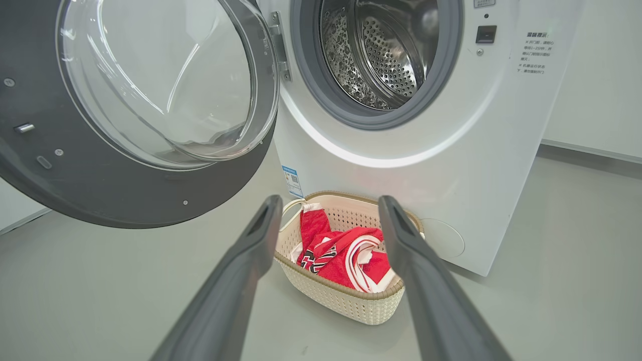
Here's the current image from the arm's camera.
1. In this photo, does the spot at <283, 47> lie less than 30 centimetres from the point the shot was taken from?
No.
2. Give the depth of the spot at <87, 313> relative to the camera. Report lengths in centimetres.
The depth is 57.8 centimetres.
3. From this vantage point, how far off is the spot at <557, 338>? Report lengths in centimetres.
39.1 centimetres from the camera.
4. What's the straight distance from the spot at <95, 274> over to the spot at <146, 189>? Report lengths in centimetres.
Around 57.1 centimetres.
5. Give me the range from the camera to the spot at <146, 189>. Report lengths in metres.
The depth is 0.344 metres.
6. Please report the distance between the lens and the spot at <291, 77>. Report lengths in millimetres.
It's 564 millimetres away.
